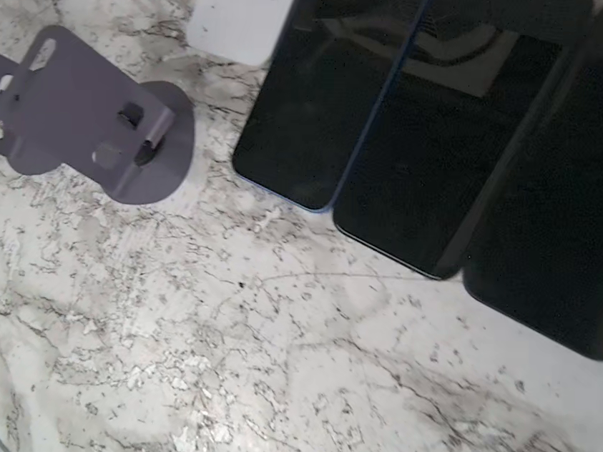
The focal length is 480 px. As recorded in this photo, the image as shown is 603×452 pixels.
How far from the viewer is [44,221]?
0.339m

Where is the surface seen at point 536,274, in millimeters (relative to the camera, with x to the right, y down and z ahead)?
(105, 21, 248)

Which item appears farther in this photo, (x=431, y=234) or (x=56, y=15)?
(x=56, y=15)

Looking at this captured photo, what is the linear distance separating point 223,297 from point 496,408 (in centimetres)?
15.3

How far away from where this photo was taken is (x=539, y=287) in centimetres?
24.8

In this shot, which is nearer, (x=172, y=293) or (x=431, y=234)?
(x=431, y=234)

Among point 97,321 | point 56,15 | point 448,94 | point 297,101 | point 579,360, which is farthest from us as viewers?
point 56,15

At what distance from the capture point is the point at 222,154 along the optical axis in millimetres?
306

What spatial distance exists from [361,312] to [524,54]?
5.69 inches

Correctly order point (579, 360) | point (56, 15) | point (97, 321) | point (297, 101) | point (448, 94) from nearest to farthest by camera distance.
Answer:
point (579, 360), point (448, 94), point (297, 101), point (97, 321), point (56, 15)

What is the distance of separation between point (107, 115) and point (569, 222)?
0.237m

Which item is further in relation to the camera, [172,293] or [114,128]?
[172,293]

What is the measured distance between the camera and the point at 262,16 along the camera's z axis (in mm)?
301

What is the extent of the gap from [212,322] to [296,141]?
116 millimetres

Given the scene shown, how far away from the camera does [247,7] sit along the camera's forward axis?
0.304 metres

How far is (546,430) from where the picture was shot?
247 millimetres

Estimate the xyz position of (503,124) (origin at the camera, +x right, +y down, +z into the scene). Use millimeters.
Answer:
(95, -47, 259)

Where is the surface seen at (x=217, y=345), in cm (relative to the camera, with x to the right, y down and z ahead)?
(-5.5, 6.9, 29.2)

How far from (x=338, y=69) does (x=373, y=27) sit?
0.027 metres

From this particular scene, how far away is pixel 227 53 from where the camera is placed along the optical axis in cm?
30.5

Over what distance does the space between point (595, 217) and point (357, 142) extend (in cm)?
11.2

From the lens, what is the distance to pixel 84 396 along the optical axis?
31.2 centimetres

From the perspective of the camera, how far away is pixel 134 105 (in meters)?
0.268
